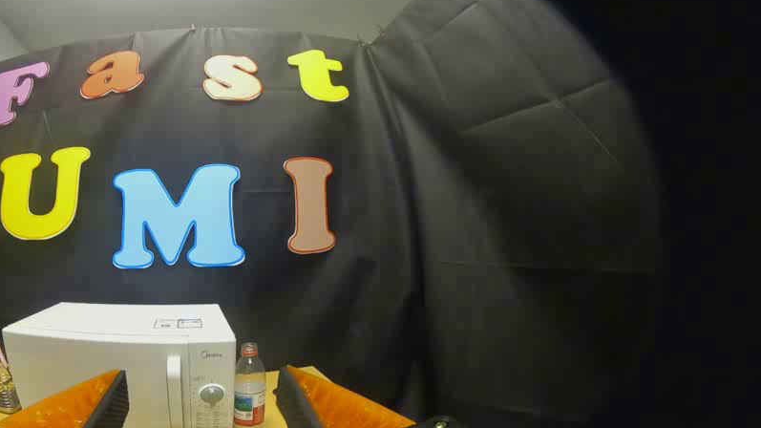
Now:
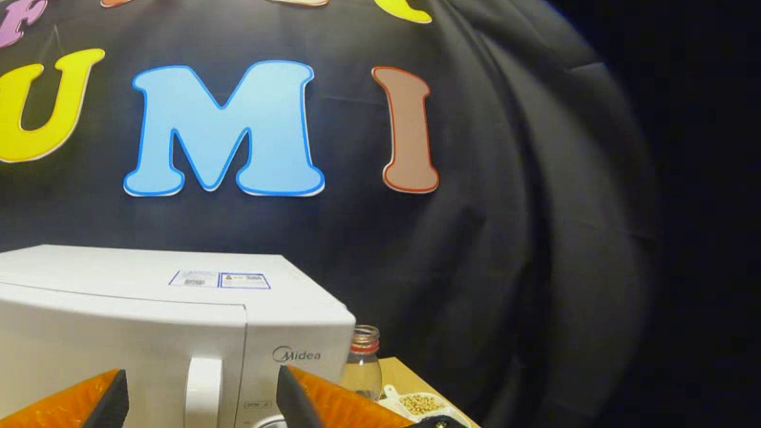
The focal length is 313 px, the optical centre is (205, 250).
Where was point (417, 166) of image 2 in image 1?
[316, 233]
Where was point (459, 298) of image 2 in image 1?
[359, 322]
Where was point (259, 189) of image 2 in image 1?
[202, 262]
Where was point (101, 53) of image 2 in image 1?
[87, 152]
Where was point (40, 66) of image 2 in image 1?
[37, 156]
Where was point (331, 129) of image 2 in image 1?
[252, 215]
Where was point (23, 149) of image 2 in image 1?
[34, 230]
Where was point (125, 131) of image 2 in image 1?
[110, 219]
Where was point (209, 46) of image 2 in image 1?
[167, 146]
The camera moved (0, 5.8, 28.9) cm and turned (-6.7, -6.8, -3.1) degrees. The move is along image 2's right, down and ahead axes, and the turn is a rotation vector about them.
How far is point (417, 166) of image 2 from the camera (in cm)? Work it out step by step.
Same point in image 1: (316, 233)
Lens distortion: too large to triangulate
Estimated depth ~ 47.4 cm
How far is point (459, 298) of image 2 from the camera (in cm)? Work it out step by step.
Same point in image 1: (359, 322)
Lens distortion: too large to triangulate
Estimated depth ~ 48.1 cm
